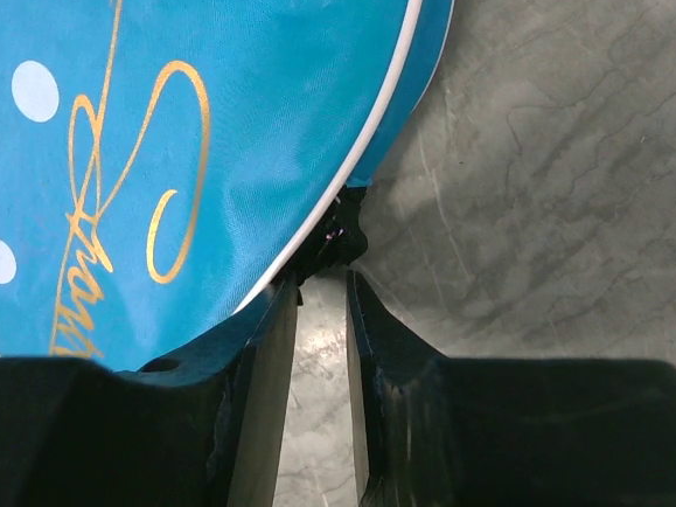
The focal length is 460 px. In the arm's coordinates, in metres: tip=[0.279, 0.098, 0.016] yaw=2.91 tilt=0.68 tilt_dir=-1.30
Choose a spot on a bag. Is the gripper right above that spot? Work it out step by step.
Bag: pixel (166, 110)
Spot straight below the gripper: (328, 274)
Offset right in the picture ≈ -0.040 m
Offset up in the picture ≈ 0.054 m
Picture right, in the arm's axes = (cos(yaw), sin(yaw)) = (cos(2.91), sin(2.91)) = (-0.973, 0.230)
Picture up, in the arm's axes = (-sin(yaw), cos(yaw)) = (-0.230, -0.973)
Move = offset right × picture right + offset up × picture up = -0.040 × (-0.973, 0.230) + 0.054 × (-0.230, -0.973) = (0.027, -0.062) m
Goal = tip + move = (0.279, 0.098) + (0.027, -0.062) = (0.306, 0.036) m
Distance to move = √(0.027² + (-0.062)²) = 0.068 m
Lined up (within 0.02 m)? 0.068 ≥ 0.02, so no
